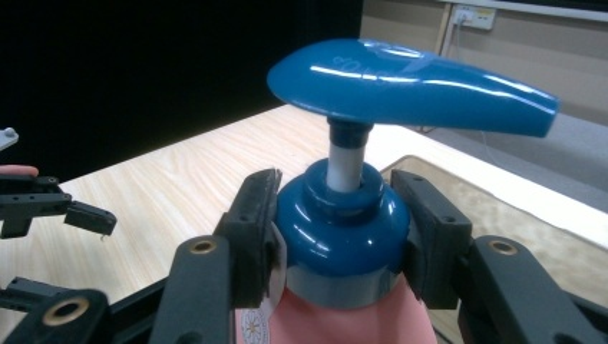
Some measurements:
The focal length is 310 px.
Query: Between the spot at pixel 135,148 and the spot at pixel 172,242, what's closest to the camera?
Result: The spot at pixel 172,242
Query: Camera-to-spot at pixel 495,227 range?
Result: 293 millimeters
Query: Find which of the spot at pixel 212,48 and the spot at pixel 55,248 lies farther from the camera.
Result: The spot at pixel 212,48
